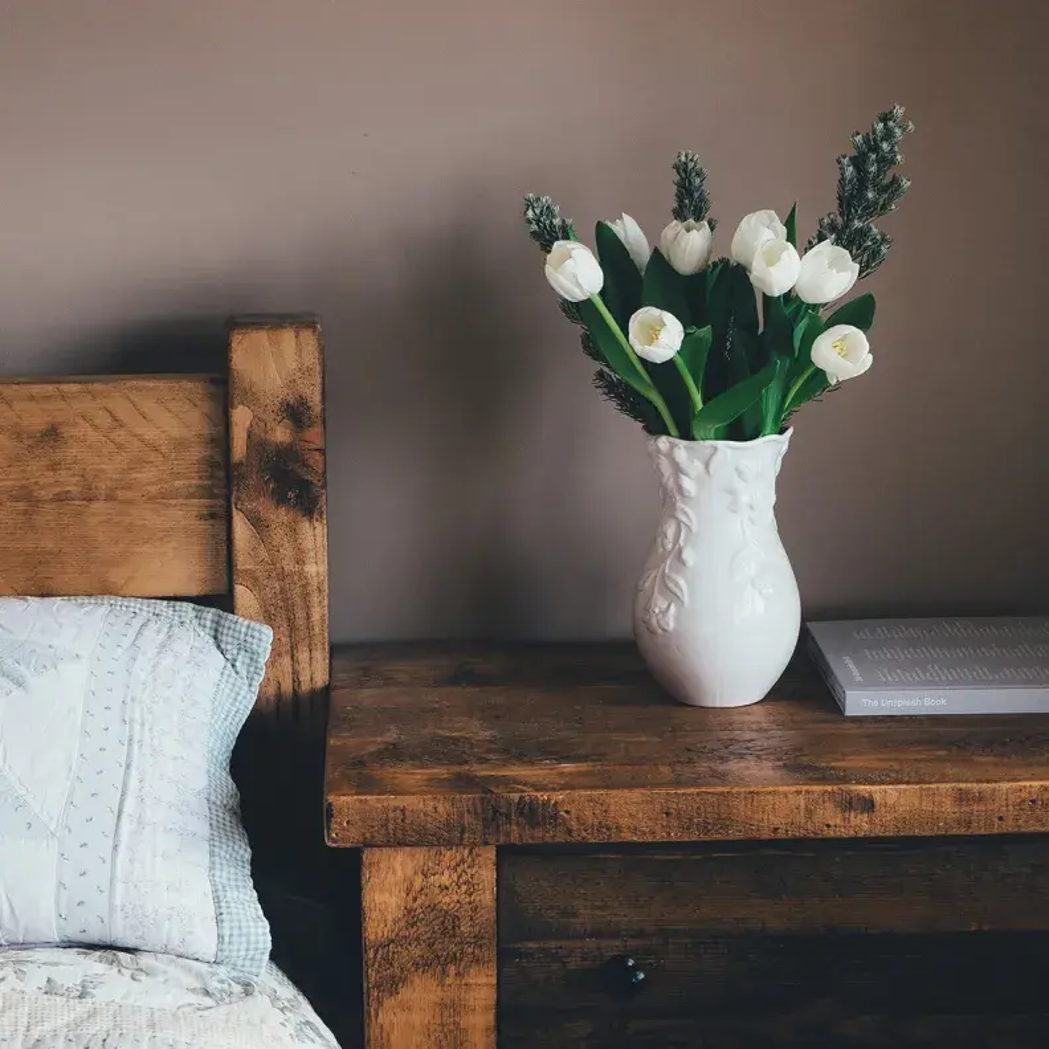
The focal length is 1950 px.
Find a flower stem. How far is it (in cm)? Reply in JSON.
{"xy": [637, 366], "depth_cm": 159.9}
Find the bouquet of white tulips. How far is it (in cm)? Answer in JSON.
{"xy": [731, 305], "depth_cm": 162.7}
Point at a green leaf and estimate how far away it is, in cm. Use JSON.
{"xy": [719, 326], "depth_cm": 162.3}
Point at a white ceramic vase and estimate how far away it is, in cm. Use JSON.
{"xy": [717, 575], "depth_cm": 163.1}
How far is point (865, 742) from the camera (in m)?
1.589
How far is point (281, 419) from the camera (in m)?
1.690
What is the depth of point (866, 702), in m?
1.645
